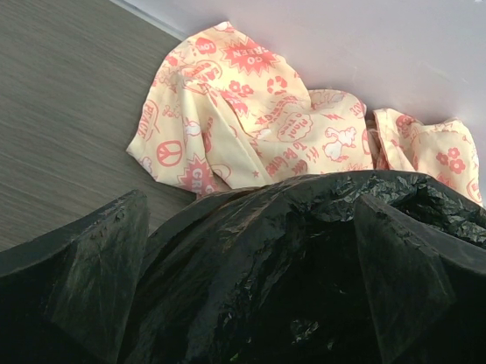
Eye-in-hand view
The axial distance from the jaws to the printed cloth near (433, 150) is 0.206 m.
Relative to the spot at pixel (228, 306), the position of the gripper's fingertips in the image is higher.
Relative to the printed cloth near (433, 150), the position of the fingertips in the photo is lower.
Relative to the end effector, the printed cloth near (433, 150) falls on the right.
